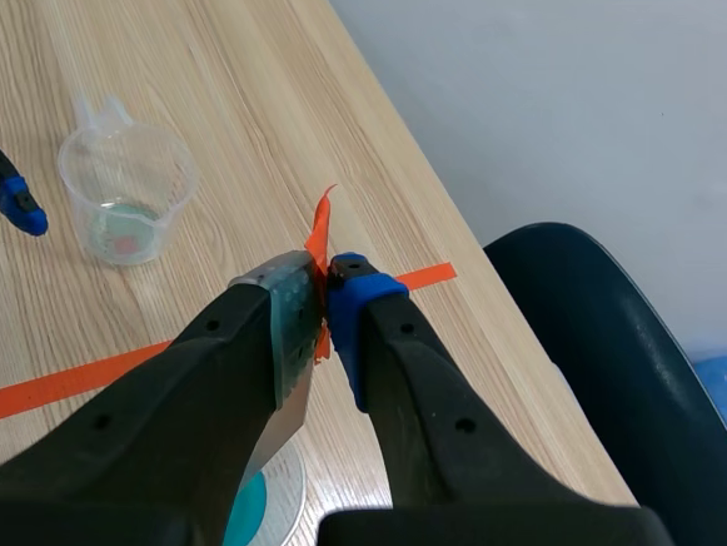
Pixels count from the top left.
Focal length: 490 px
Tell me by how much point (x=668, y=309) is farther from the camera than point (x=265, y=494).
About 116.2 cm.

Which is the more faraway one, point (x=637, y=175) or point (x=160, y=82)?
Point (x=637, y=175).

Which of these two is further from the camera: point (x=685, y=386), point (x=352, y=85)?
Point (x=352, y=85).

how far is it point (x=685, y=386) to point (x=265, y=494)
About 47.8 cm.

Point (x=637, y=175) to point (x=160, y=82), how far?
About 102.0 cm.

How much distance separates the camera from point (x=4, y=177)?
About 24.7 cm.

